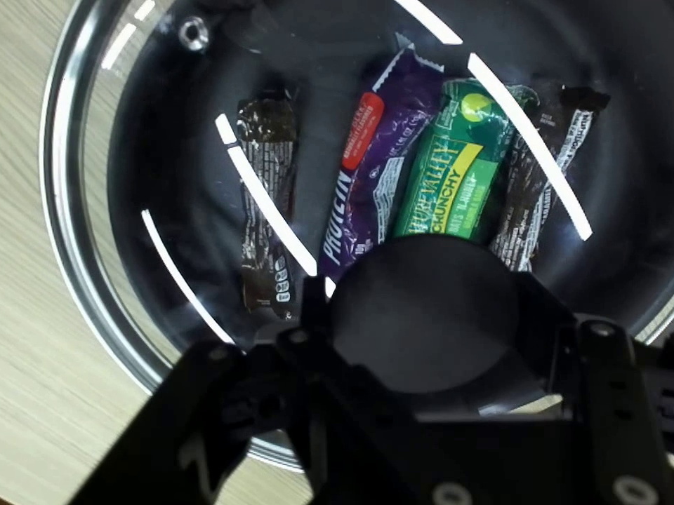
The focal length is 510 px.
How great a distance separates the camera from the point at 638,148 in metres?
0.26

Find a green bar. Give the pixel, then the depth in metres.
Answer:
(453, 161), 0.260 metres

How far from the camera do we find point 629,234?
272 mm

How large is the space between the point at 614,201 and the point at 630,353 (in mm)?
192

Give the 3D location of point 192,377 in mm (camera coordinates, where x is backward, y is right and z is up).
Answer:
(-105, -30, -26)

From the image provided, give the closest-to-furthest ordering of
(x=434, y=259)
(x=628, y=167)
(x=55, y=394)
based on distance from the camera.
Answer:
(x=434, y=259), (x=628, y=167), (x=55, y=394)

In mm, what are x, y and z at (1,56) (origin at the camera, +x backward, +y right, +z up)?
(-253, -169, 99)

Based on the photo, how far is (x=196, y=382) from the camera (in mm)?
103

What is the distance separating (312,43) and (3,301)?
0.26m

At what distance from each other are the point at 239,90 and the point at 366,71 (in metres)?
0.07

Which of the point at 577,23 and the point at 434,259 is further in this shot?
the point at 577,23

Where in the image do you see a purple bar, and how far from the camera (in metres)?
[379, 154], 0.248 metres

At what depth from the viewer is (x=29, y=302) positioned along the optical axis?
0.34 m

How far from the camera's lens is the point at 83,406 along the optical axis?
0.39m

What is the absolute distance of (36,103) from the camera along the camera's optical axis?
0.27m

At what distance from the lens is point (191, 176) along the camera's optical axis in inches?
11.01

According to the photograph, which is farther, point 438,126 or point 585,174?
point 585,174

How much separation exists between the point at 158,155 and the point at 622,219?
24.6cm

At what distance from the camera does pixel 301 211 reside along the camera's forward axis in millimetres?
297
